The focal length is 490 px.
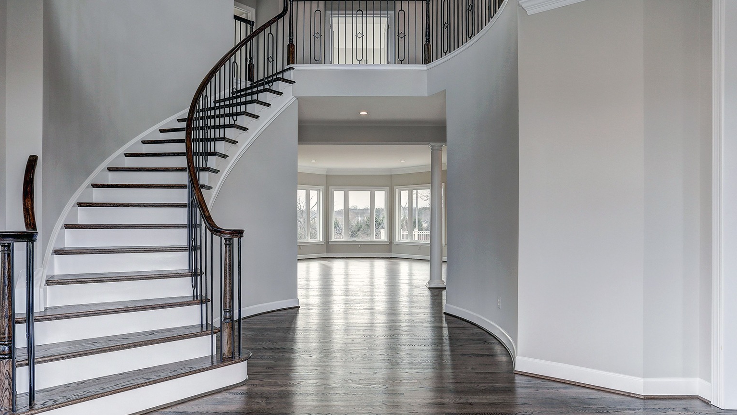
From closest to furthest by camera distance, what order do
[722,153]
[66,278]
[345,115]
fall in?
[722,153] < [66,278] < [345,115]

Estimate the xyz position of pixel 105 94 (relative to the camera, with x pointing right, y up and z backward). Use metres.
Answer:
(-2.78, 1.19, -5.18)

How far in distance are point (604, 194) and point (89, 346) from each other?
3.54 meters

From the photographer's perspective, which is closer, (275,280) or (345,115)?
(275,280)

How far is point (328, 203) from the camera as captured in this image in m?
14.8

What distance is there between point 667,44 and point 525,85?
36.2 inches

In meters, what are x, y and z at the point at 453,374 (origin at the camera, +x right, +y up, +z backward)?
(0.63, -1.24, -3.65)

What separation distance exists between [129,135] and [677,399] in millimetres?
5675

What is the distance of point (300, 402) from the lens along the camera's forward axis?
3080mm

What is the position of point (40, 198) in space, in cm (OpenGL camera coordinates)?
(-243, 7, -359)

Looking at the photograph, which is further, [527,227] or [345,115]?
[345,115]

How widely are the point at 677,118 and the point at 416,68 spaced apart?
3.43 metres

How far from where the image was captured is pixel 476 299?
533cm

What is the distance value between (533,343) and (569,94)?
1846 mm

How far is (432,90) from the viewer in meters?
6.15

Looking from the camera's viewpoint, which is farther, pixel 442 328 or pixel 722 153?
pixel 442 328

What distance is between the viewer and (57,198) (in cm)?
419

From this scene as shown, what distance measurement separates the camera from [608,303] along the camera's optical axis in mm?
3440

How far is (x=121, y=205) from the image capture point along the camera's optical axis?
4.52 metres

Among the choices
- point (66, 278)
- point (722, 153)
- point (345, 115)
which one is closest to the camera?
point (722, 153)

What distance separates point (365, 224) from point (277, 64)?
7520 mm

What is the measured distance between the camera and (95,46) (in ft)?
16.3

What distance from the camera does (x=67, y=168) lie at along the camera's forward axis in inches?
174
